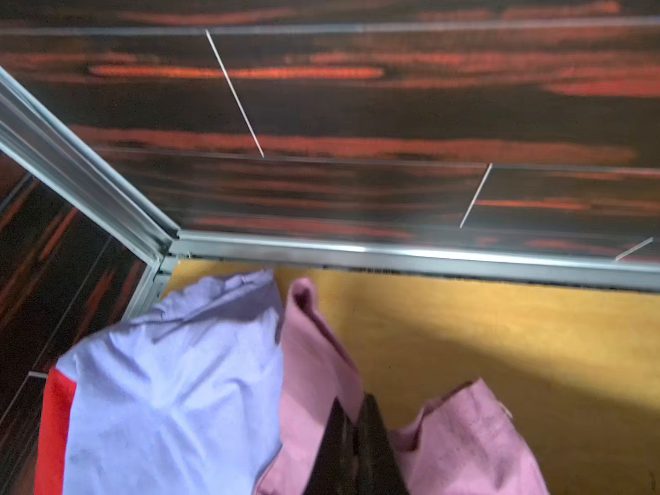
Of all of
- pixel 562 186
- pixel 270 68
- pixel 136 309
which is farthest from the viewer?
pixel 136 309

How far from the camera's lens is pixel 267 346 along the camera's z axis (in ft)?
0.85

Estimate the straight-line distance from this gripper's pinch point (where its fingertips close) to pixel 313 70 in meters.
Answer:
0.20

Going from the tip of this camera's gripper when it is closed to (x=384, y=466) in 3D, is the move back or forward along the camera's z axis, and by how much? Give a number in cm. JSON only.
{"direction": "back", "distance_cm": 3.5}

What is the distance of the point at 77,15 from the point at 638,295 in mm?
594

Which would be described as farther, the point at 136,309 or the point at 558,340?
the point at 136,309

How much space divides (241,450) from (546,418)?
30.3 cm

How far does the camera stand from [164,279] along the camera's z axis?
42.0 cm

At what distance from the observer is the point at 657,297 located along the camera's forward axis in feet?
1.03

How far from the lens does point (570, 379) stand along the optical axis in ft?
0.94

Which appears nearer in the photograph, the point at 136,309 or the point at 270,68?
the point at 270,68

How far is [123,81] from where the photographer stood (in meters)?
0.23

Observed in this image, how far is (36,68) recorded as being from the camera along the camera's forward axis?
0.767ft

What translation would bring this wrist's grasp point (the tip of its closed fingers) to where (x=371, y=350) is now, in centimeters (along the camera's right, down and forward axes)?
(4.5, 6.3, 23.2)

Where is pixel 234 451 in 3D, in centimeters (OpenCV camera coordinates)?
(-8.2, 16.6, 24.5)

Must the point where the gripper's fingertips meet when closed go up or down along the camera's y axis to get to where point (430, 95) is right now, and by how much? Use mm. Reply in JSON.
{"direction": "up", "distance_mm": 154}

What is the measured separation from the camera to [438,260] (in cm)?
37.3

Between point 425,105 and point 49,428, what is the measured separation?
445 millimetres

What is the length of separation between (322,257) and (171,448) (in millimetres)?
247

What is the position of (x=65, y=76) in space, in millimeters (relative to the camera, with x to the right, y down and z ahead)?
(-211, -128, 235)

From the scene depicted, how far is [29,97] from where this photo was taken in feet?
0.87

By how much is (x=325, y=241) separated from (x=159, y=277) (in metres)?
0.25

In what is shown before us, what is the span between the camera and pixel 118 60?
0.704ft

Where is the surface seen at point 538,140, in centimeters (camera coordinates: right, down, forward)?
(16.9, -8.1, 21.4)

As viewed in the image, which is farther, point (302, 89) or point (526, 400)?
point (526, 400)

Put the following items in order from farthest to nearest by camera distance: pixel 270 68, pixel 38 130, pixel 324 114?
pixel 38 130
pixel 324 114
pixel 270 68

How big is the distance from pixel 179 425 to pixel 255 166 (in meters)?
0.24
